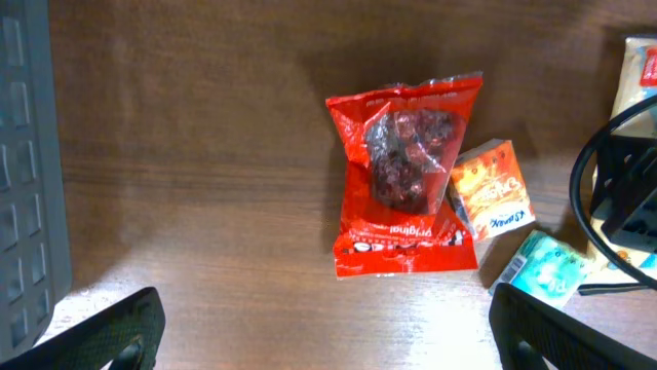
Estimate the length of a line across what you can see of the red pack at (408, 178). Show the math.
Real span ~ 14.3 cm
Endpoints: (404, 87), (413, 272)
Span in the image = sqrt((413 - 404)**2 + (272 - 87)**2) = 185 px
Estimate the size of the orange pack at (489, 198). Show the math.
Real span ~ 7.4 cm
Endpoints: (474, 149), (501, 233)
Span in the image = sqrt((501 - 474)**2 + (233 - 149)**2) = 88 px
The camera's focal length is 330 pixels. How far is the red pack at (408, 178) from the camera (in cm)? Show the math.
Depth = focal length * real span / span in the image = 330 * 14.3 / 185 = 25.5 cm
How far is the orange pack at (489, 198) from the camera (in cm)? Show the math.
Depth = focal length * real span / span in the image = 330 * 7.4 / 88 = 27.8 cm
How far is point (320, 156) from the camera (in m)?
0.28
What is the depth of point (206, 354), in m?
0.32
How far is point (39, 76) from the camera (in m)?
0.23
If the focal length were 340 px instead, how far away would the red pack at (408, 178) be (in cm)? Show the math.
Depth = focal length * real span / span in the image = 340 * 14.3 / 185 = 26.3 cm
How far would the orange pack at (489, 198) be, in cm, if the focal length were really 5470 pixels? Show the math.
Depth = focal length * real span / span in the image = 5470 * 7.4 / 88 = 460.0 cm
